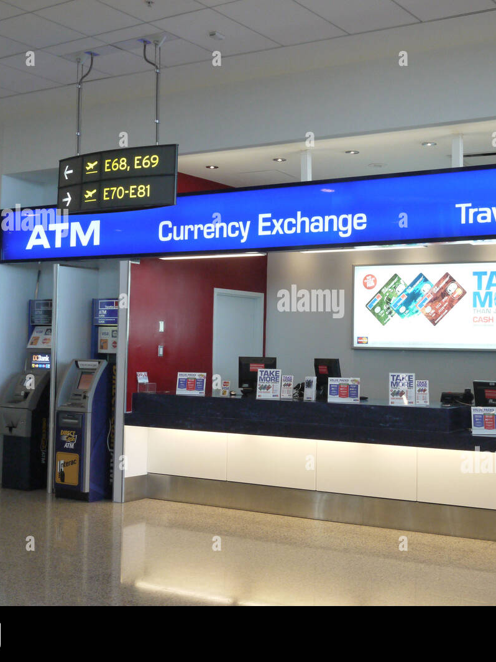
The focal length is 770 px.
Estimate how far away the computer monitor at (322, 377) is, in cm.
734.0
